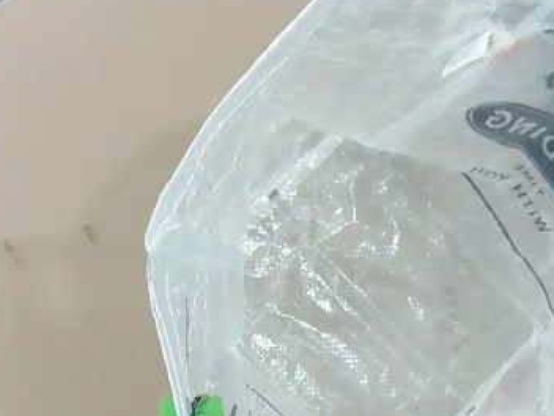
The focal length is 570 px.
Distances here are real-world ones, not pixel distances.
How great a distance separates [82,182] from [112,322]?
0.101 metres

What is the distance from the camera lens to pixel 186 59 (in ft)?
1.333

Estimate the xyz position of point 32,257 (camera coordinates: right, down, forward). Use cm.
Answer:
(-17.1, 3.3, 37.2)

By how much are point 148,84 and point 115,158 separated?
0.059 m

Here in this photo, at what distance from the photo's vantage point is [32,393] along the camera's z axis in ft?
1.192

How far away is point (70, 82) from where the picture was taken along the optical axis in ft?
1.273

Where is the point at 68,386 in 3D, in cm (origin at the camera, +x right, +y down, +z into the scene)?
(-14.6, 12.5, 36.9)

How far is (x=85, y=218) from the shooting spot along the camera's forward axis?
0.382 m

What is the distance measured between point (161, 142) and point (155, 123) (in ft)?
0.048

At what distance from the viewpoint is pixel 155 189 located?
39.3 cm

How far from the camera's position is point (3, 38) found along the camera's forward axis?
381 millimetres

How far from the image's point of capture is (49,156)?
381 mm

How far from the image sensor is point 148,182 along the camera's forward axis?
1.289 feet

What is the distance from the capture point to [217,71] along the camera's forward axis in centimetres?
41.0

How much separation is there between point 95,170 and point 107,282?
79 mm

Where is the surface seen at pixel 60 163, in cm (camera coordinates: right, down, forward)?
(-15.2, -3.4, 38.2)

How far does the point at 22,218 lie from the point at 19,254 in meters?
0.026

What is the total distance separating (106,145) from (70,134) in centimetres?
2.8
